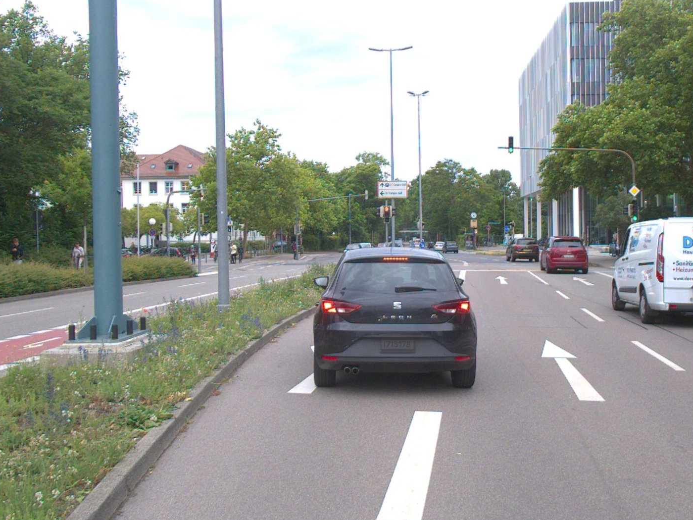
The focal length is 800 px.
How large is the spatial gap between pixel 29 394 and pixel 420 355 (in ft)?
11.5

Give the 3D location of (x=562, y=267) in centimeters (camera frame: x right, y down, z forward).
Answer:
(937, 31, 3431)

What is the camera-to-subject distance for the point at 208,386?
806 centimetres

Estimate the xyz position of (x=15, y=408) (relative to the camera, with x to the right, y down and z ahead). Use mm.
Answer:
(-2646, 1136, 6594)

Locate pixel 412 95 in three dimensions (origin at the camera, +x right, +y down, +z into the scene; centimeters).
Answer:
(607, -1446, 7347)

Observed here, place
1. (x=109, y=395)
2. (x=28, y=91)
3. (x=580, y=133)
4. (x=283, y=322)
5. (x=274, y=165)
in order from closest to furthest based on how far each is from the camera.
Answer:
(x=109, y=395)
(x=283, y=322)
(x=28, y=91)
(x=580, y=133)
(x=274, y=165)

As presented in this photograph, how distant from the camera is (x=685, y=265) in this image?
1405 centimetres

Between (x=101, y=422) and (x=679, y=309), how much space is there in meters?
11.3

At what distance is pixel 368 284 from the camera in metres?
7.62

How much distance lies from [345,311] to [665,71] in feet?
166

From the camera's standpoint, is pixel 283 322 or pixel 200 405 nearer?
pixel 200 405

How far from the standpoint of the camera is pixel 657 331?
45.8 feet

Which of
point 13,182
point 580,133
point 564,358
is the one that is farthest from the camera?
point 580,133

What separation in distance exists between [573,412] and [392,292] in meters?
1.99

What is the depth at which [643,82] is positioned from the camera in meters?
45.6

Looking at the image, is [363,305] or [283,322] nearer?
[363,305]

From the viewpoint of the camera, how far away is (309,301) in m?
18.1

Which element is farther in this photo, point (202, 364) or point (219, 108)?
point (219, 108)

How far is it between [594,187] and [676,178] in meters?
8.60

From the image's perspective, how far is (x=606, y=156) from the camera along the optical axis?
141ft

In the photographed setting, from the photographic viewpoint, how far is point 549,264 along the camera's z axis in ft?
113

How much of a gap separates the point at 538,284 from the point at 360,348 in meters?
20.5

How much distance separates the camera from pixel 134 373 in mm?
7382
